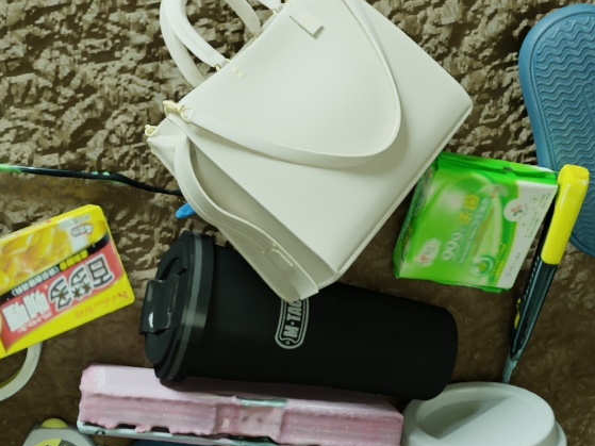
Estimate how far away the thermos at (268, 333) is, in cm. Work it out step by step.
Opposite edges: (141, 305), (457, 329)
Physical span across the line of sight ≈ 22.9 cm
Apparent span = √((457 - 141)² + (329 - 305)²) = 317 px
Focal length ≈ 980 px
Distance = focal length · physical span / apparent span = 980 · 22.9 / 317 = 70.8 cm
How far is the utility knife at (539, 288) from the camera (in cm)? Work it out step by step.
Opposite edges: (576, 165), (508, 382)
Physical span across the line of sight ≈ 17.2 cm
Apparent span = √((576 - 508)² + (382 - 165)²) = 227 px
Distance = focal length · physical span / apparent span = 980 · 17.2 / 227 = 74.3 cm
